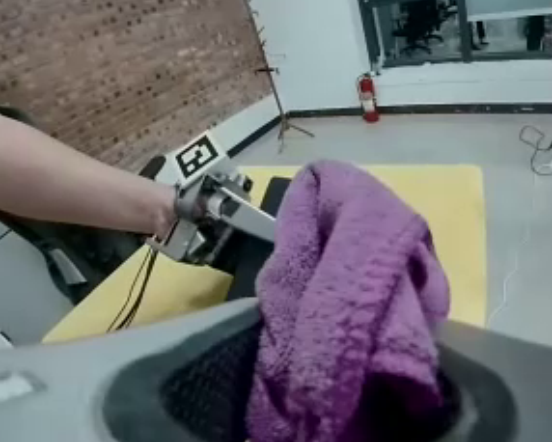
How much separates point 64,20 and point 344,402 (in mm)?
2259

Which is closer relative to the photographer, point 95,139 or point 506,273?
point 506,273

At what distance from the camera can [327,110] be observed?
271.5cm

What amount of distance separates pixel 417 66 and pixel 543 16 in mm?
1139

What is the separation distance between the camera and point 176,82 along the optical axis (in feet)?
6.89

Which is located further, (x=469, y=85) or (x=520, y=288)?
(x=469, y=85)

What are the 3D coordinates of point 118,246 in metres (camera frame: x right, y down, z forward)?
(-0.523, 0.095, 0.951)

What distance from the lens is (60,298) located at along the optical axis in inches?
51.13

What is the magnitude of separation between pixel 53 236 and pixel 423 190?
3.419 feet

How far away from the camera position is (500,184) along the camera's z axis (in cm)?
127.2

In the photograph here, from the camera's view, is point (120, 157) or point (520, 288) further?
point (120, 157)

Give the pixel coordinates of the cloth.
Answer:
(344,313)

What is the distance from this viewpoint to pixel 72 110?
5.261 ft

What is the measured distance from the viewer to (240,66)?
2.54m

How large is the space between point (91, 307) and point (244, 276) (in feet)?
1.12

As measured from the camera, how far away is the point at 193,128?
232.3cm

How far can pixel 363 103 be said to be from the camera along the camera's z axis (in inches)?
89.68

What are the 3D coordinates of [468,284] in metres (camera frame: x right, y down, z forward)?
(0.210, 0.079, 0.290)
